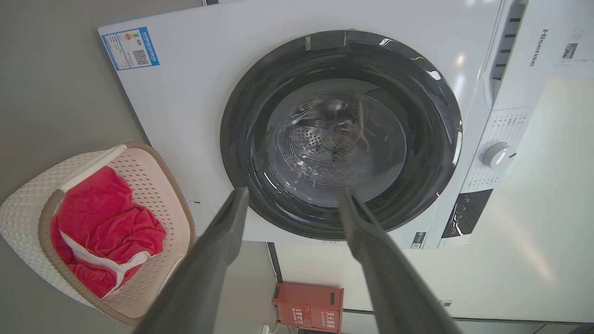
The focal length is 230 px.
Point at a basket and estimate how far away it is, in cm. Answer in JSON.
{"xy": [155, 176], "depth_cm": 46.4}
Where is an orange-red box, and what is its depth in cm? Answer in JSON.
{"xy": [308, 304], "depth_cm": 168.3}
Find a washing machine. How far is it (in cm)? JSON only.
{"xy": [304, 98], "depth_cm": 45.0}
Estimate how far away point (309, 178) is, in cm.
58.3
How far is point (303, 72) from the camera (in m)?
0.401
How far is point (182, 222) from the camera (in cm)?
52.5
